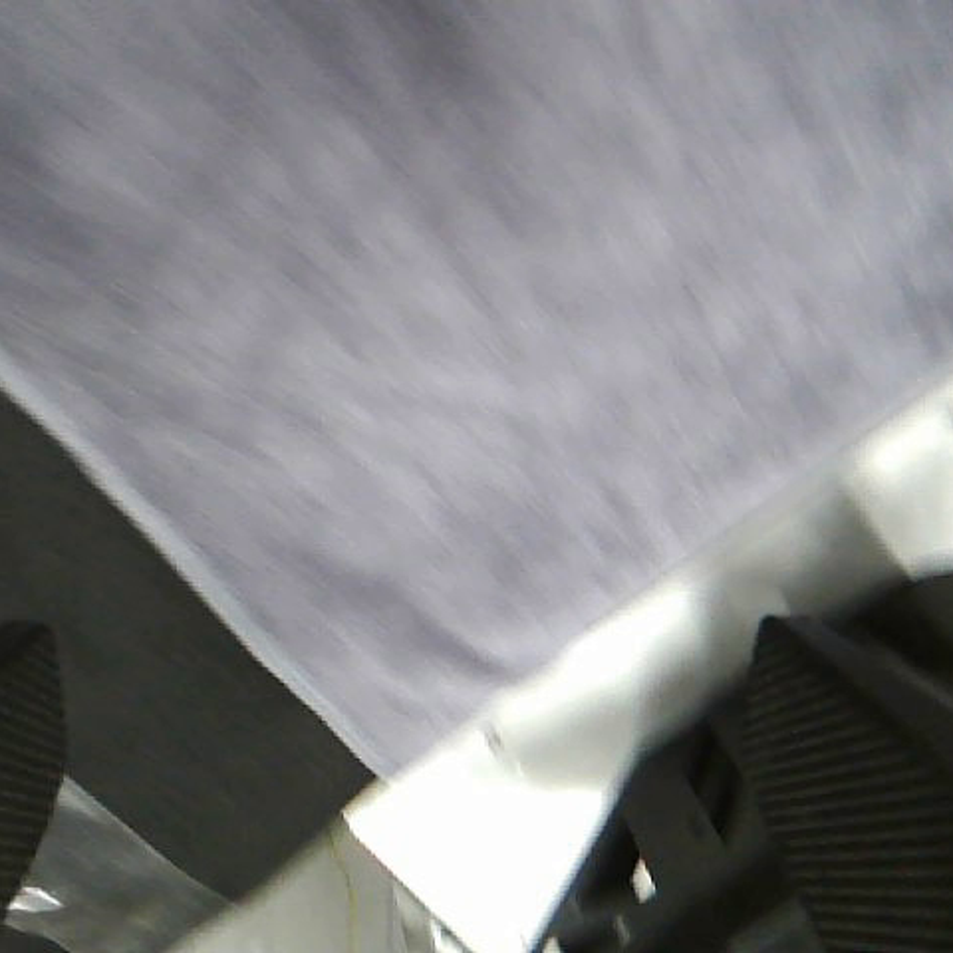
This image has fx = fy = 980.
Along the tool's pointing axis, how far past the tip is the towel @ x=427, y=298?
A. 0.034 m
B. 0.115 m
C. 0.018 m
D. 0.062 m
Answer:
B.
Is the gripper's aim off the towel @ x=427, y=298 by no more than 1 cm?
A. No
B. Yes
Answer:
A.
